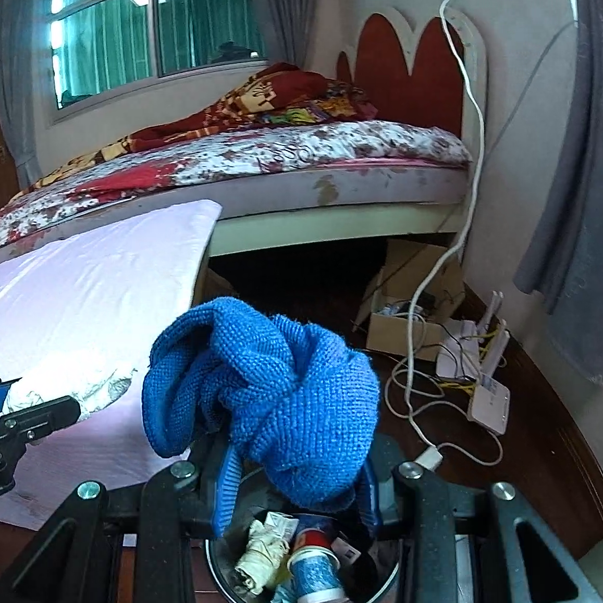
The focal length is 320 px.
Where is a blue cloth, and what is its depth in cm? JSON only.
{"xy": [270, 389], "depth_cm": 9.0}
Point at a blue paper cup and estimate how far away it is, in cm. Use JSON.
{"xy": [317, 574], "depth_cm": 33.8}
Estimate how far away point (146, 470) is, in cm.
26.3
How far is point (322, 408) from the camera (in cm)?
8.4
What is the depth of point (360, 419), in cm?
8.5
